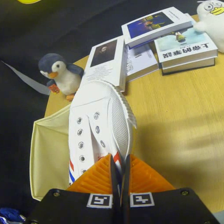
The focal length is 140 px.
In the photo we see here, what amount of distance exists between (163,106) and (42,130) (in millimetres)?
360

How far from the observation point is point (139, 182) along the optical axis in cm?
9.4

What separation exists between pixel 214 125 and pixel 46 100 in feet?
3.76

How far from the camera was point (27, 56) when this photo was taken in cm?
78.5

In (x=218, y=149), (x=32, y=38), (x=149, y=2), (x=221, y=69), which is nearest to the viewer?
(x=218, y=149)

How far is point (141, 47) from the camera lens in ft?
1.54

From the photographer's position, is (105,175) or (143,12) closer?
(105,175)

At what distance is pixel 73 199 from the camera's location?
0.07 m

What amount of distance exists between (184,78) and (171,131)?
0.17 metres

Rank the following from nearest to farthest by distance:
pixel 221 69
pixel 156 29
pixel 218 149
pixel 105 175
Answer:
pixel 105 175
pixel 218 149
pixel 221 69
pixel 156 29

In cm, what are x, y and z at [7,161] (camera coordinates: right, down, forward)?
(-68.1, 38.5, 69.9)

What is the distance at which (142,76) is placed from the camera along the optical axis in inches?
17.72

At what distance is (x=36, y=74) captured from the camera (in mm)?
966

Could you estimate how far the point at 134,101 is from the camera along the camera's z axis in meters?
0.43

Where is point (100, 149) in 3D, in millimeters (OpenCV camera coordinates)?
(-13, 48, 153)

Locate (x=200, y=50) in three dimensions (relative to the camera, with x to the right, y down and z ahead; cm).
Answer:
(22.6, -17.7, 28.4)

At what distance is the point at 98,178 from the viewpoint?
10.2 centimetres

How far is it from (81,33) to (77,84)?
0.36 m

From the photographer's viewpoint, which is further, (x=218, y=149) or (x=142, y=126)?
(x=142, y=126)

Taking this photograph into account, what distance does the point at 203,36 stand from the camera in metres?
0.29

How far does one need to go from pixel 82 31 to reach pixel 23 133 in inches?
32.98

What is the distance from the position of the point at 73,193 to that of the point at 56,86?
57.6 centimetres

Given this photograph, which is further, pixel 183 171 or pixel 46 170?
pixel 46 170
